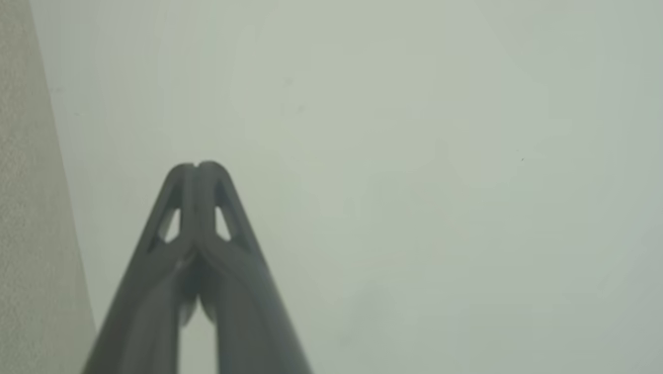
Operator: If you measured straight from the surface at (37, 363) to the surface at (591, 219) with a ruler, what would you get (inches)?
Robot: About 28.8 inches
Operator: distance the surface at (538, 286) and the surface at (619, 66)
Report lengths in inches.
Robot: About 13.5 inches
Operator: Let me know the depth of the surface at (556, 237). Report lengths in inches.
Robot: About 31.0 inches
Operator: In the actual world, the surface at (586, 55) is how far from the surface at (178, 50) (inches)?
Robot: About 19.6 inches
